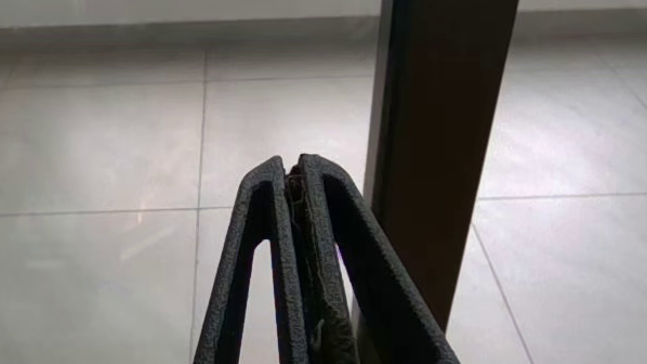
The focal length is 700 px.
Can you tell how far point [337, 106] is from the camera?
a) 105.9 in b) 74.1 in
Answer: b
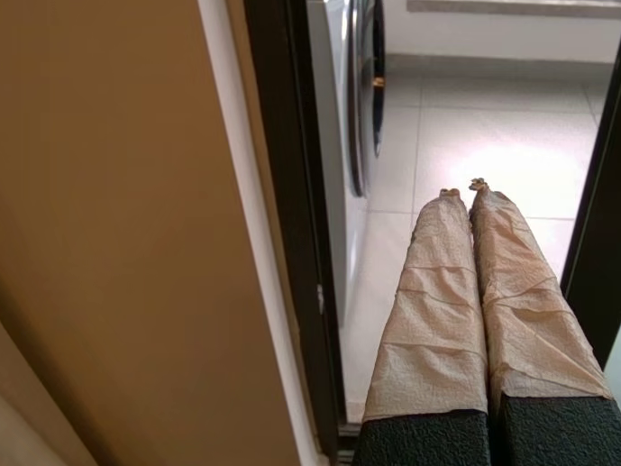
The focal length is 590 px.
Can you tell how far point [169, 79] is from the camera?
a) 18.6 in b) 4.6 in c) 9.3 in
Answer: a
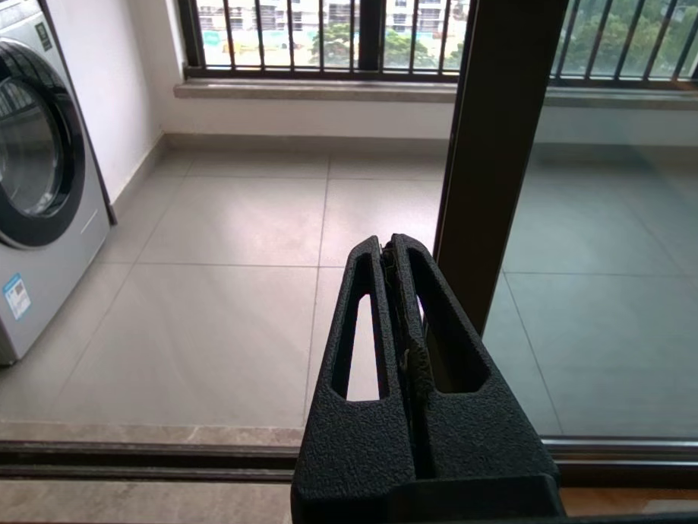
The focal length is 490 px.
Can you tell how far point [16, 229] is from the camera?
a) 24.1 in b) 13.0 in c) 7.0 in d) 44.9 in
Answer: d
